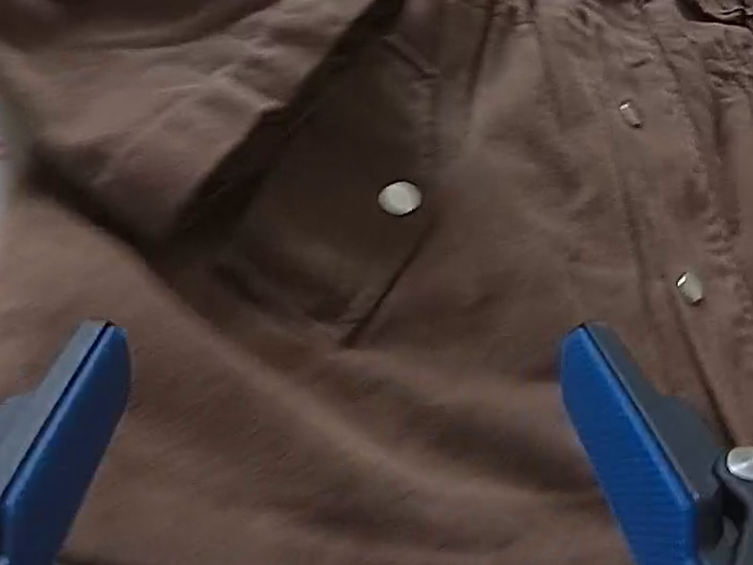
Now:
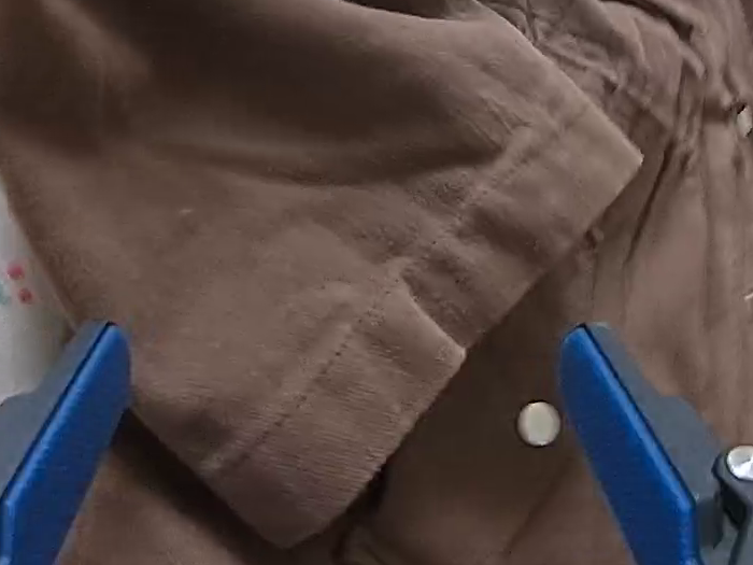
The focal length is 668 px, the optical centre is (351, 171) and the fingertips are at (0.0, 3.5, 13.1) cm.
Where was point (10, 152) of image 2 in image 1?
out of view
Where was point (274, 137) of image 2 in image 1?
[143, 27]
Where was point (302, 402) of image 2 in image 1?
[155, 135]
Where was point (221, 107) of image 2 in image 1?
[109, 19]
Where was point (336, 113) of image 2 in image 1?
[177, 3]
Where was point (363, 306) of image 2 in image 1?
[199, 89]
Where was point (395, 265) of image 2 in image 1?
[222, 70]
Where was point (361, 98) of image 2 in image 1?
out of view
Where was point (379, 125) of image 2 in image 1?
[204, 2]
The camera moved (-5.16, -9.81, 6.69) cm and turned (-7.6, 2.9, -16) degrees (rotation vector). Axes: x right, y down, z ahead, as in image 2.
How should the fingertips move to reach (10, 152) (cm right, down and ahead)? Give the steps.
Match in image 1: out of view, so can't triangulate
Depth by eye ≈ 13.6 cm
Right of the camera ≈ -7.6 cm
Down from the camera ≈ -0.4 cm
From the fingertips = (right, down, depth) - fingertips = (-7.6, -0.4, 13.6) - (0.0, 3.5, 13.1) = (-7.6, -3.9, 0.5) cm
Between the fingers? no
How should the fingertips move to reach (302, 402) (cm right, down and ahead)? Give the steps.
Match in image 1: (155, 135)
Lens distortion: small
With the camera's turn undone = (155, 135) rotated by (7.6, -2.9, 16) degrees = (144, -15)
Shift in y = -15 - 402 = -417 px
Pixels from centre = -15 - 171 = -186 px
Depth = (focal length · move down - pixels from centre · move ahead) / shift = (668 · (-9.81) - (-186) · 6.69) / (-417) = (-6553.08 - (-1244.34)) / (-417) = -5308.74 / (-417) = 12.7 cm
Right of the camera ≈ -1.0 cm
Down from the camera ≈ 4.6 cm
From the fingertips = (right, down, depth) - fingertips = (-1.0, 4.6, 12.7) - (0.0, 3.5, 13.1) = (-1.0, 1.1, -0.4) cm
Between the fingers? yes
